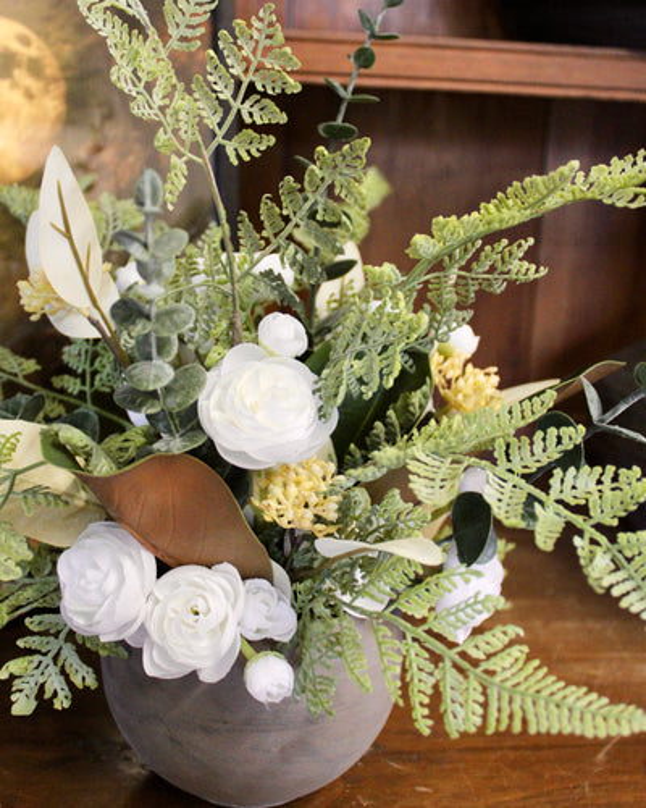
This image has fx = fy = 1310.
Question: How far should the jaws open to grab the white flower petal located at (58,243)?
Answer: 3.3 cm

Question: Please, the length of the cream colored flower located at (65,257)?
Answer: 11.0 cm

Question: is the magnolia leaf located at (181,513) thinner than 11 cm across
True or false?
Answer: true

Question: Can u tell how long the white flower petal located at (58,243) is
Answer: 9.4 cm

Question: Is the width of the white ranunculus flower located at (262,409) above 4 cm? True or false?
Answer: true

